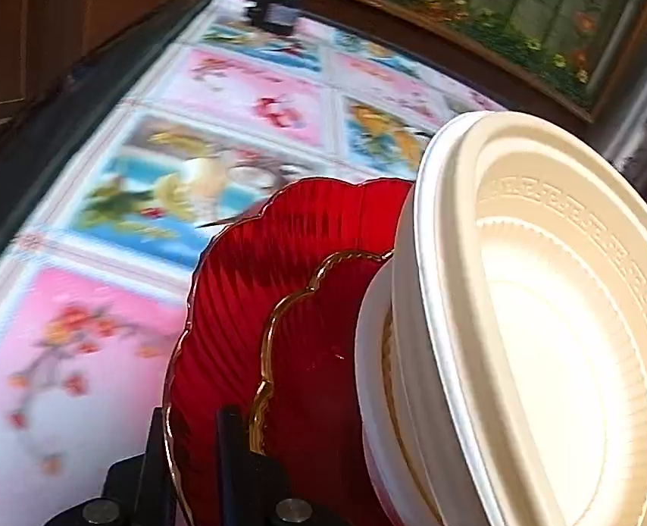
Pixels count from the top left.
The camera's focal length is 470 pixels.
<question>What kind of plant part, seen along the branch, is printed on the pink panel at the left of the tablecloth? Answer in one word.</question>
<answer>Flowers</answer>
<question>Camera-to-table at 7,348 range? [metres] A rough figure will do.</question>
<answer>about 0.14 m</answer>
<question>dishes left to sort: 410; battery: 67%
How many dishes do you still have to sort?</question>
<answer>I still have 410 dishes to sort.</answer>
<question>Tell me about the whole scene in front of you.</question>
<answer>A table covered with a bright cloth of pink and blue picture panels stretches away from me. Close to my black gripper are glossy red dishes with wavy rims, and cream and white bowls tilted on their sides. Dark brown wood runs along the edges of the view, and there's a picture of flowers and greenery at the top right.</answer>
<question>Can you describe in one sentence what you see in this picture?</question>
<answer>Red scalloped dishes with gold-coloured edging and cream and white bowls are close to my gripper, above a table covered with a colourful patterned cloth.</answer>
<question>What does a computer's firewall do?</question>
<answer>It blocks unwanted network traffic.</answer>
